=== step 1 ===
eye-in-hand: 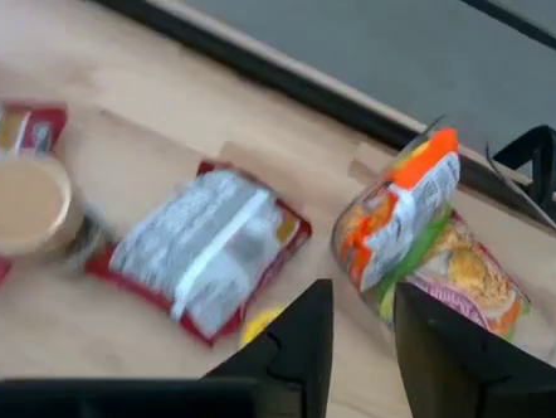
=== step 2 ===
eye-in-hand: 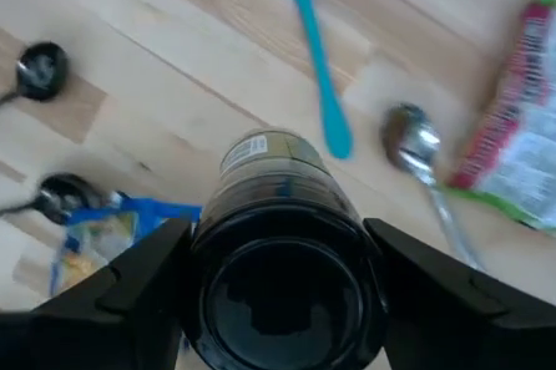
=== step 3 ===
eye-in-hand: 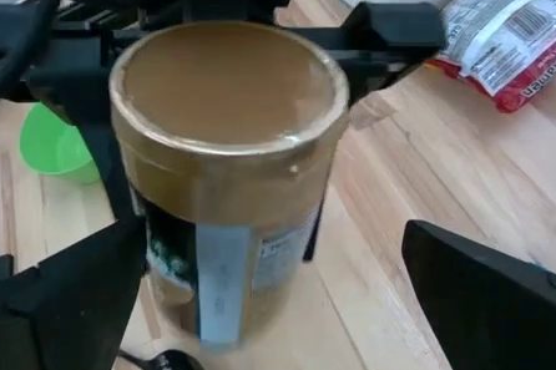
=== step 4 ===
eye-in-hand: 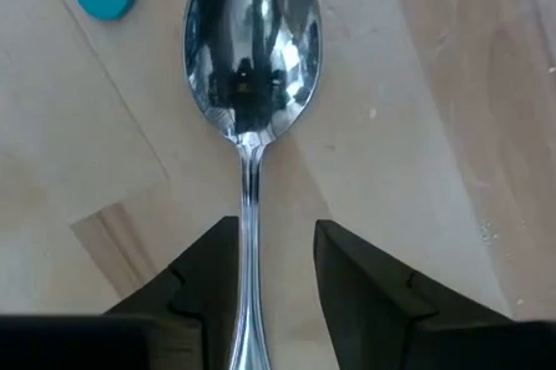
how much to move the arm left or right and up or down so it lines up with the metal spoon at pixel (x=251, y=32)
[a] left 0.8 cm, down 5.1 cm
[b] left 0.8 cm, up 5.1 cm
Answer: [b] left 0.8 cm, up 5.1 cm
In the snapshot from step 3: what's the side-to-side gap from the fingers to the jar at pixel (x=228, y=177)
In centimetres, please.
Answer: left 1.3 cm
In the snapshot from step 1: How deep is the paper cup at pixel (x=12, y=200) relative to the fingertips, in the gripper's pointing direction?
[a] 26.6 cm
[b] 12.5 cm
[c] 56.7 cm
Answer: [b] 12.5 cm
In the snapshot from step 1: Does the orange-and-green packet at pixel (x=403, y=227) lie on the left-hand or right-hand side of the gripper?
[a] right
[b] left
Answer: [a] right
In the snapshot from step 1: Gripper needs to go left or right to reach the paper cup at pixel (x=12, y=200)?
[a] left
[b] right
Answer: [a] left
